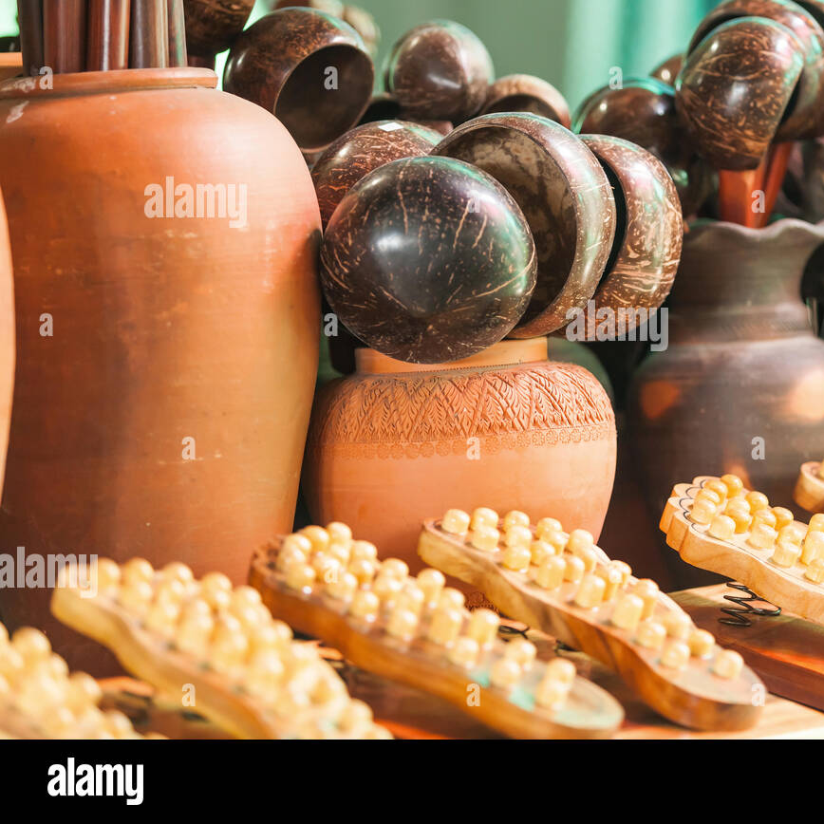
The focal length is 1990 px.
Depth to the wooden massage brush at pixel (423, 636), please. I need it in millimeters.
Close to 901 mm.
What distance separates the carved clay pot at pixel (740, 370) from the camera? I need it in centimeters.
Its depth is about 121.4 cm.
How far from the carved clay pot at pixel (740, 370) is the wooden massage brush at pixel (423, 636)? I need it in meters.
Somewhere around 0.373 m.
